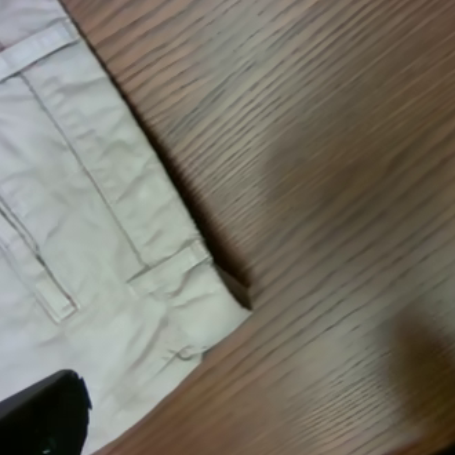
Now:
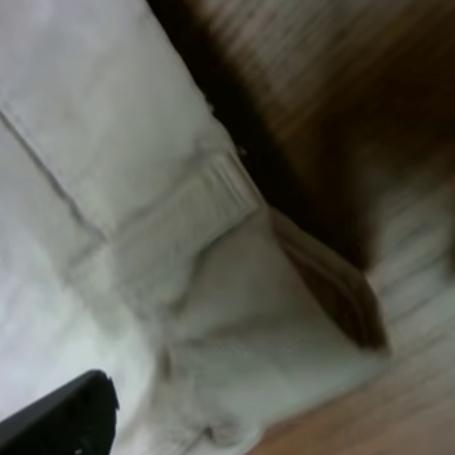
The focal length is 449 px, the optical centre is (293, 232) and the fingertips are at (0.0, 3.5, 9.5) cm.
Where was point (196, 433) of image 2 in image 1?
[173, 354]
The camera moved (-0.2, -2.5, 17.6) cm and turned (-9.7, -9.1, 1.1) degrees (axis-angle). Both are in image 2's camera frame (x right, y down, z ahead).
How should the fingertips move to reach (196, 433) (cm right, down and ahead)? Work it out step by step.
Match in image 1: (173, 354)
Lens distortion: small
Without the rotation = (173, 354) rotated by (9.7, 9.1, -1.1) degrees = (251, 274)
Disparity in y = 274 - 433 = -159 px
Pixels from centre = 274 - 232 = 42 px
Depth = (focal length * move down - pixels from centre * move ahead) / disparity = (449 * (-2.5) - 42 * 17.6) / (-159) = (-1122.5 - 739.2) / (-159) = -1861.7 / (-159) = 11.7 cm
Right of the camera = (x - centre x) * depth / focal length = (196 - 293) * 11.7 / 449 = -2.5 cm
Down from the camera = (y - centre y) * depth / focal length = (433 - 232) * 11.7 / 449 = 5.2 cm
Offset = (right, down, depth) - fingertips = (-2.5, 5.2, 11.7) - (0.0, 3.5, 9.5) = (-2.5, 1.7, 2.2) cm
Between the fingers? no
